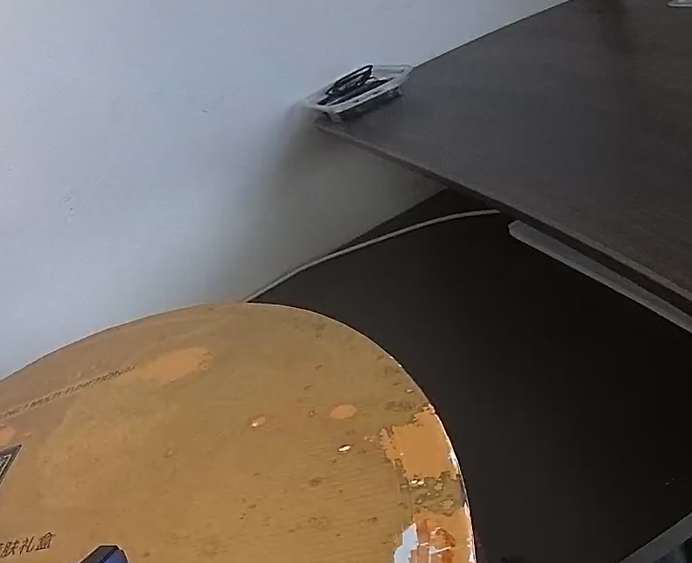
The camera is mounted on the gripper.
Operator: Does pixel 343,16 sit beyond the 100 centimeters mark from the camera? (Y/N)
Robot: N
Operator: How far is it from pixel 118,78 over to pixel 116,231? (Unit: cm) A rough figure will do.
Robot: 14
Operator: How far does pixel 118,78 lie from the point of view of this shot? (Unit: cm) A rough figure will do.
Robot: 52
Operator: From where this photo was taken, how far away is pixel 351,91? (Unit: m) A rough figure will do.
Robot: 0.49
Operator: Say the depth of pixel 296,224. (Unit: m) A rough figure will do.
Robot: 0.60
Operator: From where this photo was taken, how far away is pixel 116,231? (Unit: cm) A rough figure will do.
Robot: 56
